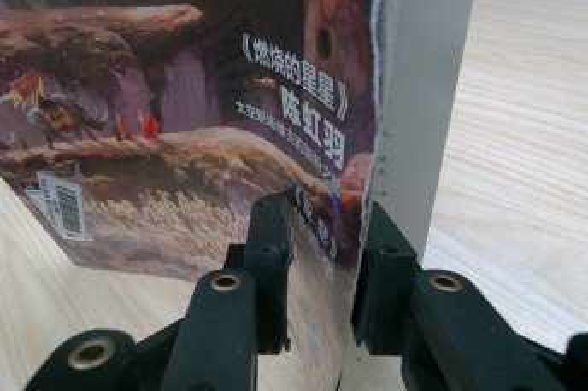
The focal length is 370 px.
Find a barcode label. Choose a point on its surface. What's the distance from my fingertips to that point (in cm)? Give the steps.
Where the fingertips would meet: at (309, 221), depth ≈ 11.2 cm
Barcode label: at (60, 195), depth ≈ 17.2 cm
Forward = object depth - fingertip depth = 17.2 - 11.2 = 6.0 cm
Right of the fingertips ≈ -11.1 cm
Down from the fingertips ≈ -0.8 cm
Total distance = √(forward² + right² + down²) = √(6.0² + (-11.1)² + (-0.8)²) = 12.6 cm
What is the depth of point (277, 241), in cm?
7.7
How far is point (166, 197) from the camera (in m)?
0.151
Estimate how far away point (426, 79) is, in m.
0.086
